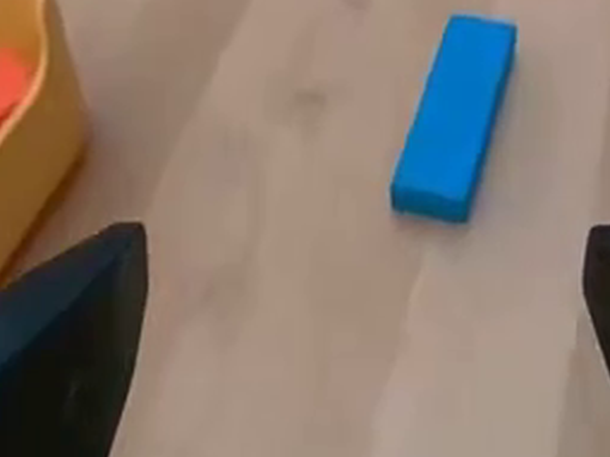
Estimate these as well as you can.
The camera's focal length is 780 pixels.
Can you estimate how wide the blue bar actually is, in m? Answer in JSON.
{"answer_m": 0.026}
distance from camera to the blue bar, in m? Answer in JSON.
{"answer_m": 0.251}
